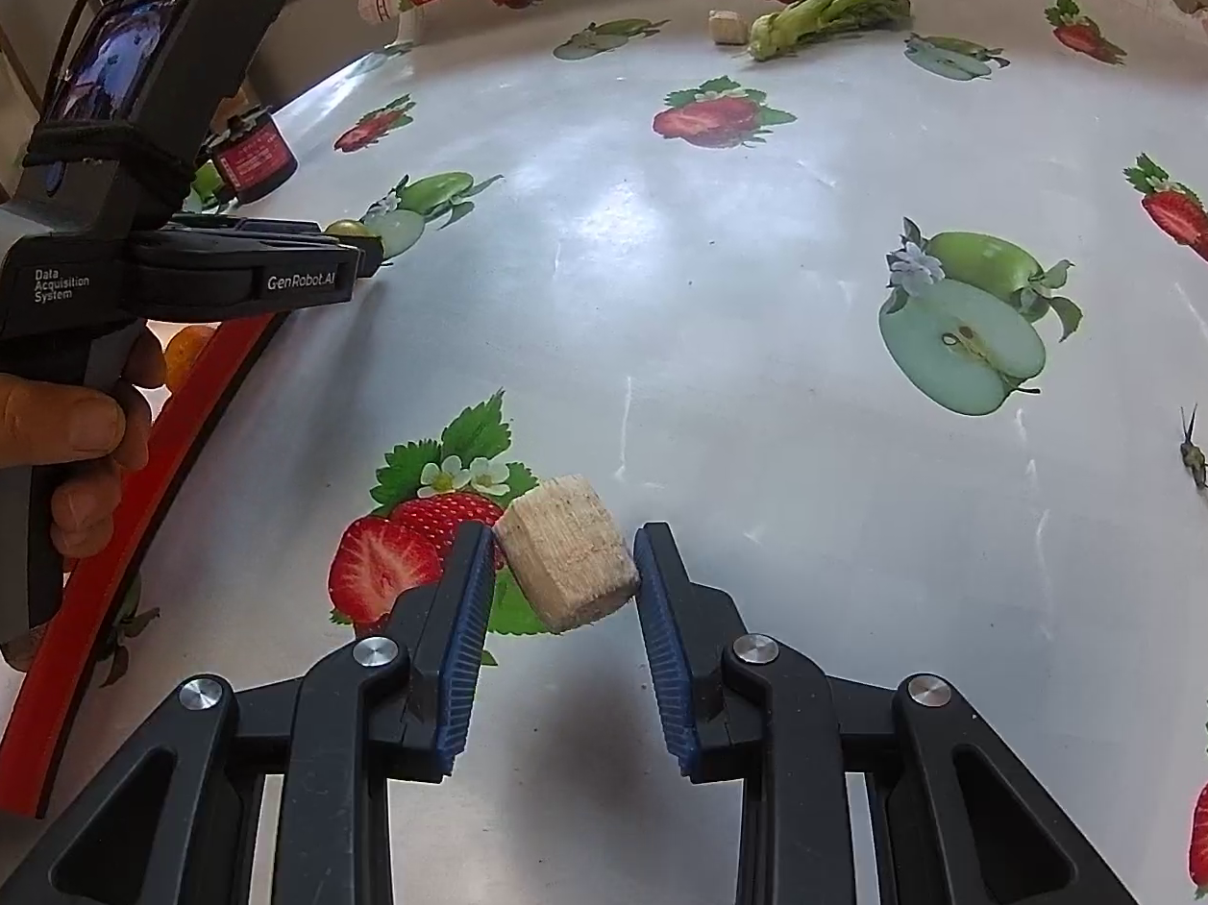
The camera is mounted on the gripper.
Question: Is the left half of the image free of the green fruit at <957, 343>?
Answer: Yes

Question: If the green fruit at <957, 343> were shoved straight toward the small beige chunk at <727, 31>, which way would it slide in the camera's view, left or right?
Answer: Left

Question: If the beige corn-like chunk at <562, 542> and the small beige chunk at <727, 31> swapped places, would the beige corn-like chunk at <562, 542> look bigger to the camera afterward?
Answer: No

